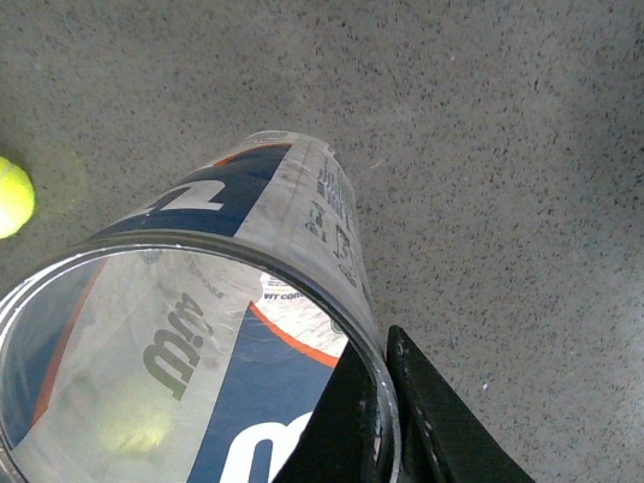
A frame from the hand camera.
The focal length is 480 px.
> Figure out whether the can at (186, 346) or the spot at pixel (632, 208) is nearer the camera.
can at (186, 346)
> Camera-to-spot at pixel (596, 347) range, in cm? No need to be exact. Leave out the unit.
34
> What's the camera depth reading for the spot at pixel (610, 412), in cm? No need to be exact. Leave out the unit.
35
